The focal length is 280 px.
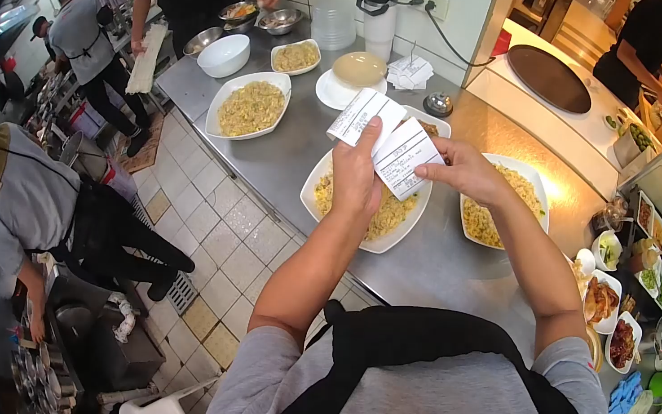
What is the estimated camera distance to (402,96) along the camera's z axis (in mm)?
714

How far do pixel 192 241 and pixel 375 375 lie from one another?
162.4cm

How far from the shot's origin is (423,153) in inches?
12.70

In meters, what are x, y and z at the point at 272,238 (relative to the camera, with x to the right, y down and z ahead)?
(-0.325, 0.169, 1.493)

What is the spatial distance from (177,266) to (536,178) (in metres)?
1.800

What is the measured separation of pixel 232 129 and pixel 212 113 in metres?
0.099

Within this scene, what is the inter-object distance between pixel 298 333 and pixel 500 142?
65.3 cm

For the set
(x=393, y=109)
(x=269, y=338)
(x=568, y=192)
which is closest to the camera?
(x=269, y=338)

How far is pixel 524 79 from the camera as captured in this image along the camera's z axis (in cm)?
73.3

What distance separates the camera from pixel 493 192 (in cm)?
27.7

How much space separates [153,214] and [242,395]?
192.8 cm

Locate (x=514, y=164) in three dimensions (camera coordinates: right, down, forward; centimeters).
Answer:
(42.3, -10.2, 53.3)

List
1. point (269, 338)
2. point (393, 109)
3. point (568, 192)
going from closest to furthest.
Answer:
1. point (269, 338)
2. point (393, 109)
3. point (568, 192)

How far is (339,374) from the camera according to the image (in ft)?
0.680

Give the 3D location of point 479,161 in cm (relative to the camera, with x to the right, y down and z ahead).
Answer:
(17.1, -5.4, 28.5)

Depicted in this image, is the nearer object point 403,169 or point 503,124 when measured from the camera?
point 403,169

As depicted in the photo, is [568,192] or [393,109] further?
[568,192]

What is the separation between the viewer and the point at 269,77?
0.717m

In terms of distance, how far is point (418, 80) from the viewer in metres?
0.678

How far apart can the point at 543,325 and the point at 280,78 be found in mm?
820

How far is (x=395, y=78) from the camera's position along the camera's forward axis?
692 millimetres

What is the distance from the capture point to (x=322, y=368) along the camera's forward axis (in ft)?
0.723

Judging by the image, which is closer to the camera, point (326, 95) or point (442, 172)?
point (442, 172)
